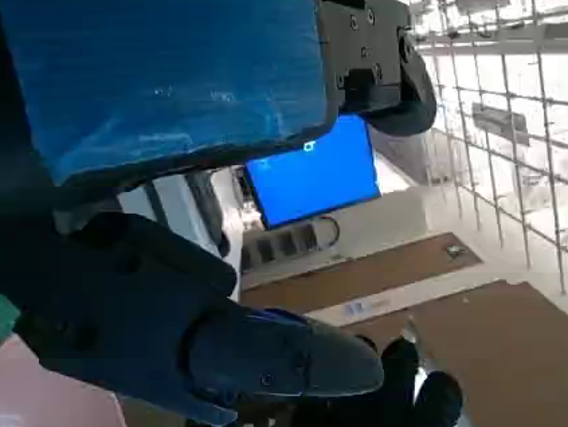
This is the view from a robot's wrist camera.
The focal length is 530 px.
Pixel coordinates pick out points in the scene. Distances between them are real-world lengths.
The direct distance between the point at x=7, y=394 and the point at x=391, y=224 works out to 461 centimetres.
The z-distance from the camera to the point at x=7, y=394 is 31 centimetres.
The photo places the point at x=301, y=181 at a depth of 143 centimetres.
